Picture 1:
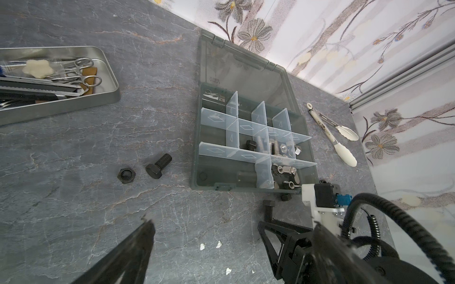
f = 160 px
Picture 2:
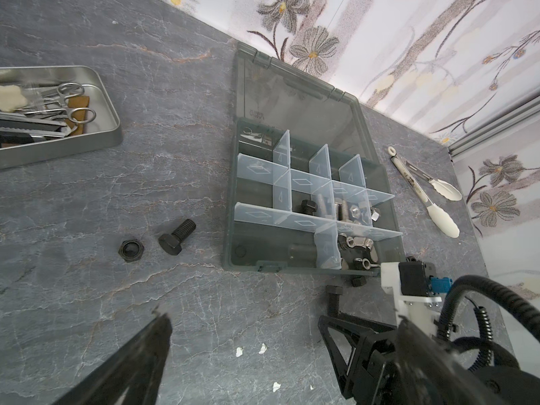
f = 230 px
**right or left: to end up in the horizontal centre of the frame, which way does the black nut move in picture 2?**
Right

